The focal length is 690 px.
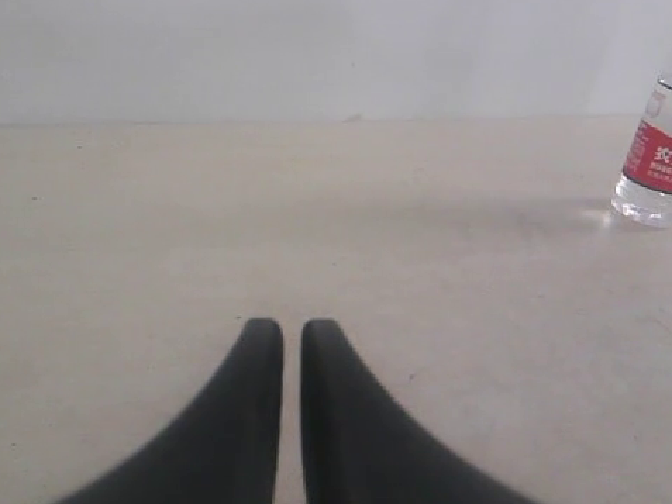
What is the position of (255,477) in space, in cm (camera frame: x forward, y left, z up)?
(7.0, 0.8, -2.2)

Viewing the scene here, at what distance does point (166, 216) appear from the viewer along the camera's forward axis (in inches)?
21.16

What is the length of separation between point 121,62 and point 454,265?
356 mm

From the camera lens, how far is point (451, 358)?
0.450m

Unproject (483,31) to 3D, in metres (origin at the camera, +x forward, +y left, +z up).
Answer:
(0.734, -0.157, 0.234)

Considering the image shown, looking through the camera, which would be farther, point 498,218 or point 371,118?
point 371,118

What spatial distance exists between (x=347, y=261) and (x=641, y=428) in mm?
218

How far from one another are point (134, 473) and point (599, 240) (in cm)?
60.4

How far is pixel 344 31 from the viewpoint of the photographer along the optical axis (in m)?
0.682

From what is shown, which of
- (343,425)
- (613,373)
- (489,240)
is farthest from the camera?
(489,240)

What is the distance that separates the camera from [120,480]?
6.8 cm

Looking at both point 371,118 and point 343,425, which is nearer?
point 343,425

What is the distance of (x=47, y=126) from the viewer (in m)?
0.643

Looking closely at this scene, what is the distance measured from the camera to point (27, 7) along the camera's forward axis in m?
0.574

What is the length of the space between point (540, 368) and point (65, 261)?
322 millimetres

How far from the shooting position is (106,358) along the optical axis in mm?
398

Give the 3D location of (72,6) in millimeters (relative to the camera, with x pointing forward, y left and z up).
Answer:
(585, 229, 214)

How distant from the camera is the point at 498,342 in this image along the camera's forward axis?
0.470 metres

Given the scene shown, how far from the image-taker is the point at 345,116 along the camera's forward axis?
748 mm

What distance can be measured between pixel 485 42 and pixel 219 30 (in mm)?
290

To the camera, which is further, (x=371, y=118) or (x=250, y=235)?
(x=371, y=118)

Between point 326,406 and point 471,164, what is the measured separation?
0.652 meters

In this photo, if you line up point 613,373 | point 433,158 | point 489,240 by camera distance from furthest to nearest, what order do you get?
point 433,158 > point 489,240 > point 613,373
